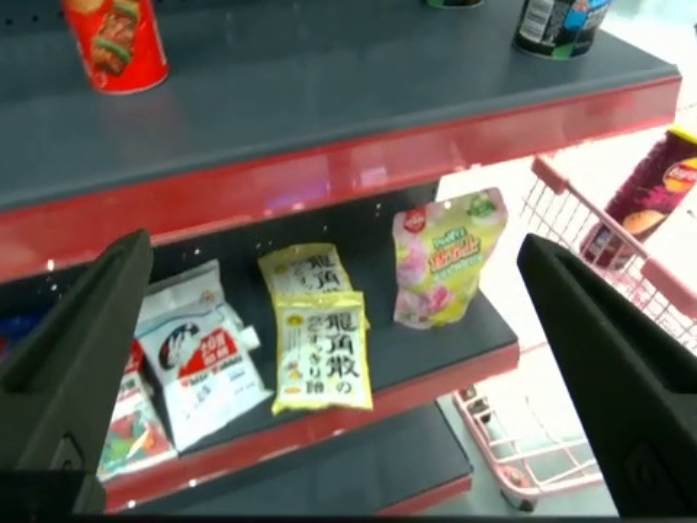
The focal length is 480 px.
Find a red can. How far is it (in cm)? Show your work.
Position in the image: (115, 26)
Endpoints: (80, 51), (158, 30)
Size in the image = √((158 - 80)² + (51 - 30)²) = 81 px
True size ≈ 6.1 cm
Distance from the camera = focal length × true size / size in the image = 480 × 6.1 / 81 = 36.1 cm
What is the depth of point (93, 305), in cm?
9.9
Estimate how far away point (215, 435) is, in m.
0.615
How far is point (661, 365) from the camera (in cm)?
9.0
